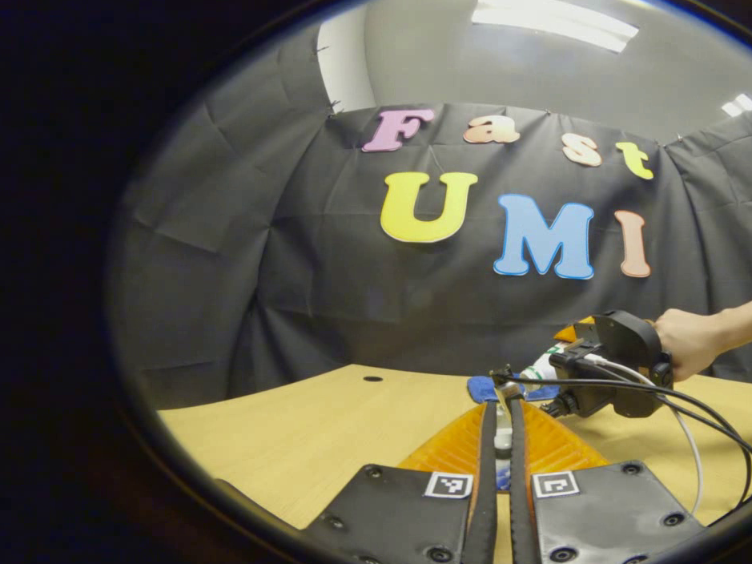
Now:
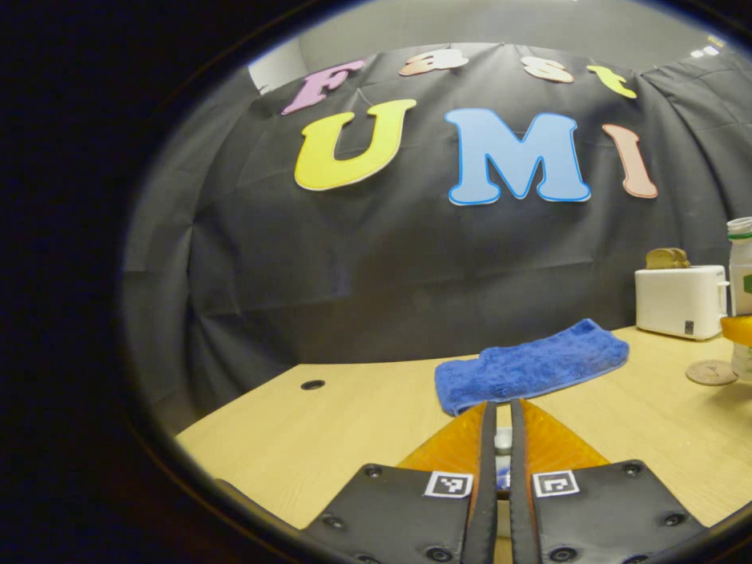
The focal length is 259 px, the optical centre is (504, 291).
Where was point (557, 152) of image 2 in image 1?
[574, 239]
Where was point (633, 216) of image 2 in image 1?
[625, 291]
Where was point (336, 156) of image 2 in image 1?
[416, 215]
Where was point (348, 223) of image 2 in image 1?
[418, 271]
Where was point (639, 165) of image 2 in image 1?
[639, 248]
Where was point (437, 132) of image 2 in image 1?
[491, 211]
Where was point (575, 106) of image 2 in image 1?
[596, 193]
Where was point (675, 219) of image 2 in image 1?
[661, 293]
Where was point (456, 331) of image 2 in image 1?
[481, 358]
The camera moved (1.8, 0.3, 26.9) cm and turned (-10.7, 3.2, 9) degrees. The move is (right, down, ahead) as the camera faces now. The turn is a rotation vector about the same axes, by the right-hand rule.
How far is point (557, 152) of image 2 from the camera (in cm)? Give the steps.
In image 1: (574, 239)
Lens distortion: too large to triangulate
Depth ≈ 57.6 cm
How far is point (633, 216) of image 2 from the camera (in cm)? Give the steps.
In image 1: (625, 291)
Lens distortion: too large to triangulate
Depth ≈ 63.2 cm
